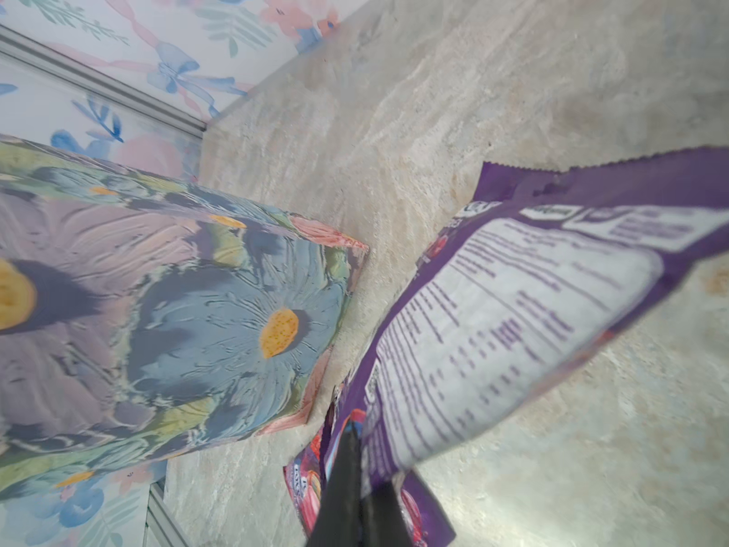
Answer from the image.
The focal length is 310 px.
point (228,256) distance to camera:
0.190 m
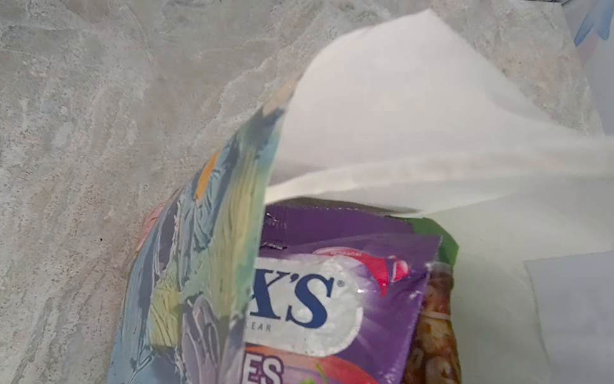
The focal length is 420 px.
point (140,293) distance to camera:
0.153 m
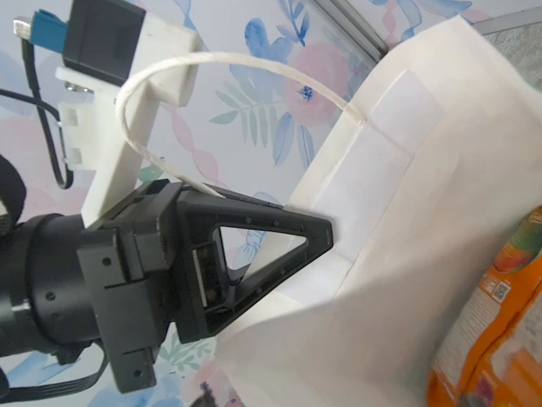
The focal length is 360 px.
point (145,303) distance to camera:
0.155 m
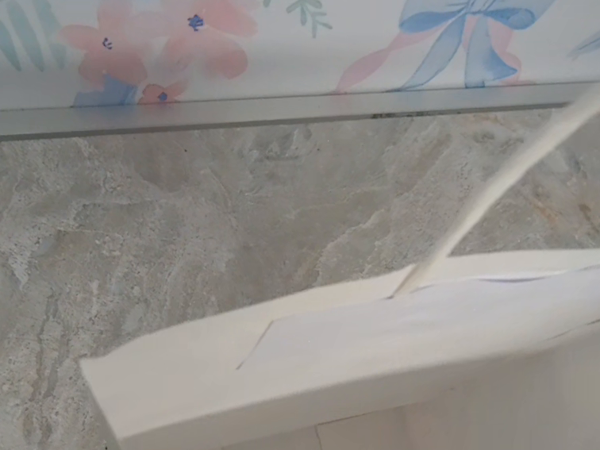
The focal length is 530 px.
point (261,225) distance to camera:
0.426 m
